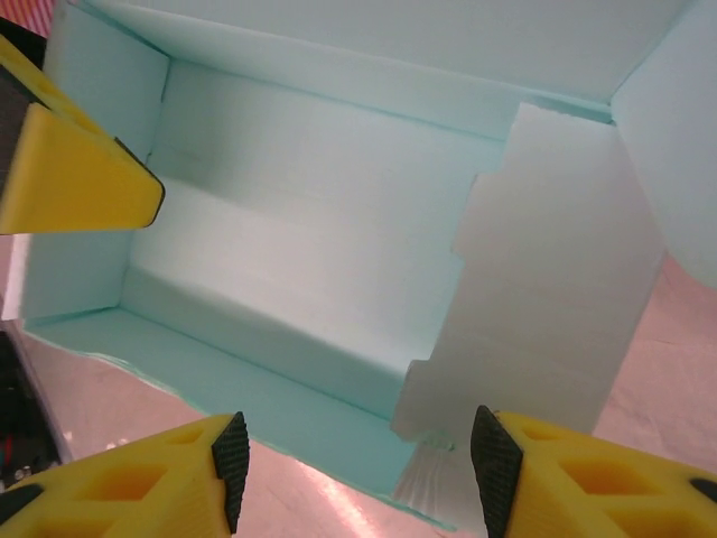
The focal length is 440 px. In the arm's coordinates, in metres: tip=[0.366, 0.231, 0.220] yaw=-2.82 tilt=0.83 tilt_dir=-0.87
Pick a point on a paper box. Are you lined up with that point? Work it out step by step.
Paper box: pixel (401, 179)
Spot straight below the gripper: (391, 431)
Offset right in the image ≈ 0.002 m
Offset up in the image ≈ 0.076 m
Image right, in the arm's axes = (cos(yaw), sin(yaw)) = (cos(-2.82), sin(-2.82)) = (-0.949, -0.316)
Image up, in the arm's axes = (-sin(yaw), cos(yaw)) = (0.316, -0.949)
Move = offset right * image right + offset up * image up = 0.002 * (-0.949, -0.316) + 0.076 * (0.316, -0.949) = (0.022, -0.073) m
Target = tip + move = (0.366, 0.231) + (0.022, -0.073) = (0.388, 0.158) m
Length of the move = sqrt(0.022^2 + (-0.073)^2) = 0.076 m
Lined up (within 0.02 m)? 0.076 >= 0.02, so no
